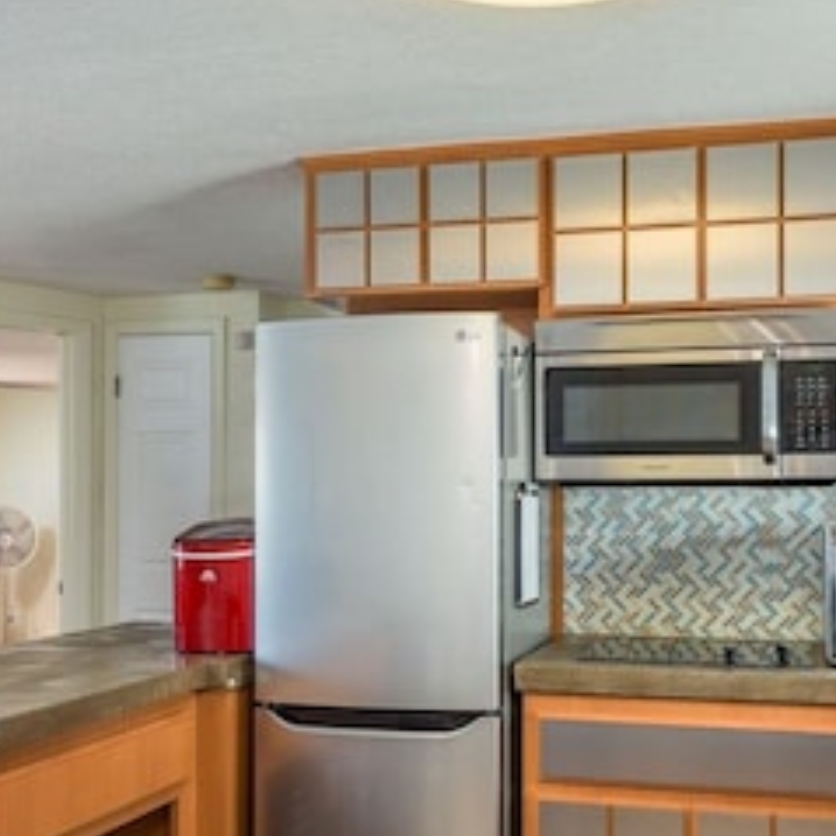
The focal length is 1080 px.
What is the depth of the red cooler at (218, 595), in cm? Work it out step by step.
Edges: (213, 520), (212, 655)
Physical span ≈ 33.7 cm
Apparent span = √((213 − 212)² + (655 − 520)²) = 135 px
Distance = focal length × physical span / apparent span = 1080 × 33.7 / 135 = 269.6 cm
